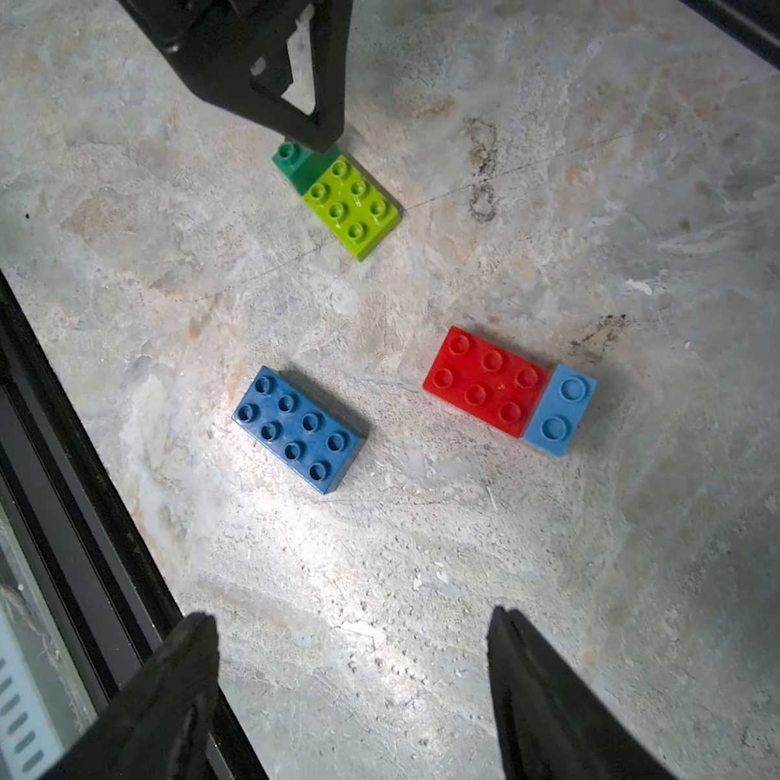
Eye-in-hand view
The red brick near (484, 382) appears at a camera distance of 7.7in.
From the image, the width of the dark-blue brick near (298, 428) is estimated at 1.2in.
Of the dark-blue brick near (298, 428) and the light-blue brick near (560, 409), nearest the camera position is the light-blue brick.
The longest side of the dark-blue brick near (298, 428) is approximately 2.4in.
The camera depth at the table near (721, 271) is 7.5in.
